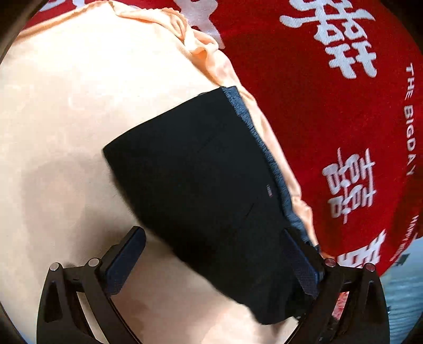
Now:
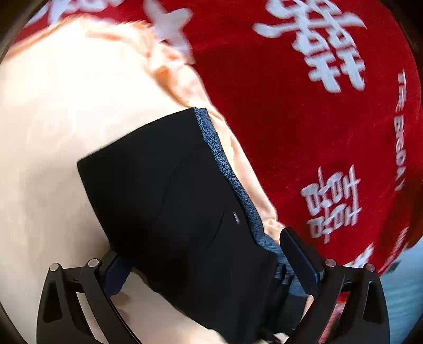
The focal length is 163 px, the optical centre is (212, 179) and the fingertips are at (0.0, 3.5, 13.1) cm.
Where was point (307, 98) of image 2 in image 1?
[327, 82]
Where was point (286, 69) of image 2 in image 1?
[309, 57]
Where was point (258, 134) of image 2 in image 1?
[285, 114]
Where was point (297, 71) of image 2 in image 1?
[318, 58]
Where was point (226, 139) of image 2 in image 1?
[257, 117]
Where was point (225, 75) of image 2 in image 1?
[255, 59]
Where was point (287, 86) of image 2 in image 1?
[310, 71]
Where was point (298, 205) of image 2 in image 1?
[319, 184]
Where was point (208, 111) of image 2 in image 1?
[239, 90]
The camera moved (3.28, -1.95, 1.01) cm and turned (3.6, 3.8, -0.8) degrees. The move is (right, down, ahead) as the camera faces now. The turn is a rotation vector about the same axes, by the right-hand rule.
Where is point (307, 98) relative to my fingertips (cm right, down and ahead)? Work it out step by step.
Same point in image 1: (327, 82)
Lens distortion: too large to triangulate
Depth ~ 17.7 cm
Right of the camera ~ 13.3 cm
Down from the camera ~ -11.3 cm
Offset = (right, down, depth) - fingertips = (13.3, -11.3, 17.7) - (0.0, 3.5, 13.1) = (13.3, -14.8, 4.6) cm
Between the fingers? no
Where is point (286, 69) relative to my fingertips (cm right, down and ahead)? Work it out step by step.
Same point in image 1: (309, 57)
Lens distortion: too large to triangulate
Depth ~ 16.4 cm
Right of the camera ~ 10.0 cm
Down from the camera ~ -14.6 cm
Offset = (right, down, depth) - fingertips = (10.0, -14.6, 16.4) - (0.0, 3.5, 13.1) = (10.0, -18.1, 3.3) cm
Between the fingers? no
